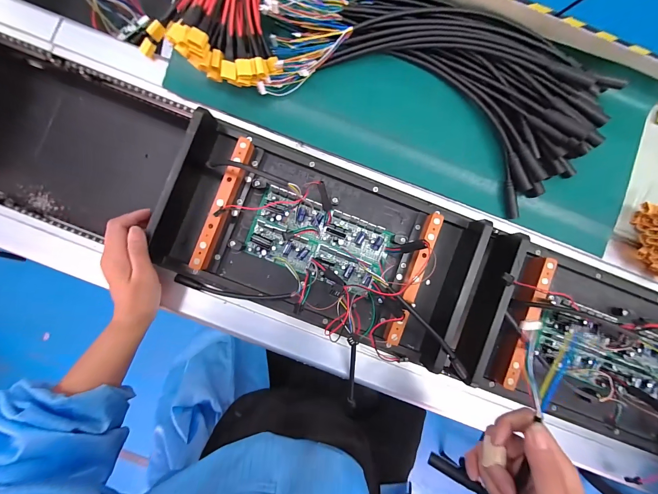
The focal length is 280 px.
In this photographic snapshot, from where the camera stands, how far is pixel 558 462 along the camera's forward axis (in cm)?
20.6

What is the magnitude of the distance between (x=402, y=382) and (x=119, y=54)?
582 mm

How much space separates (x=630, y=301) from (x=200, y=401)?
608 millimetres

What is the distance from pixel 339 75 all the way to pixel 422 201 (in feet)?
0.62

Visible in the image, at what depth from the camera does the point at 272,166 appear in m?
0.37

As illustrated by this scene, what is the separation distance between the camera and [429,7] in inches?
13.56

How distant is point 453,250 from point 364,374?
20.9 cm

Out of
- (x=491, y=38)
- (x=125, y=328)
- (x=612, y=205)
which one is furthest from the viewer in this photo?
(x=612, y=205)

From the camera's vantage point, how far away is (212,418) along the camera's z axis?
1.416 feet

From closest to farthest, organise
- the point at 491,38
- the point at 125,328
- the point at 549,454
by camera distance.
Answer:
the point at 549,454
the point at 125,328
the point at 491,38

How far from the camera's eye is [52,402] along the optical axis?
245mm

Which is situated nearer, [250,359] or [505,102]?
[505,102]

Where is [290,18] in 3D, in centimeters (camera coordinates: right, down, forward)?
(-4.5, -26.4, 32.8)

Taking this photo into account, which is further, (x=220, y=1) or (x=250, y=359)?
(x=250, y=359)

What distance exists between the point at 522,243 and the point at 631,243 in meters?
0.18

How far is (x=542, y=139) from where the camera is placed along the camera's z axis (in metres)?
0.33

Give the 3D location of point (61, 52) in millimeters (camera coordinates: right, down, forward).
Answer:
(-343, -248, 363)

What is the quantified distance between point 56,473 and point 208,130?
353 mm

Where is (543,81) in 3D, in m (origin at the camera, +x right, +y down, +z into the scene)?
(0.241, -0.186, 0.318)

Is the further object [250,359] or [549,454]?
[250,359]

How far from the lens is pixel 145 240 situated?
0.998 ft

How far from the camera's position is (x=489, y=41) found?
1.095 feet

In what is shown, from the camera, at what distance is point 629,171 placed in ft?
1.21
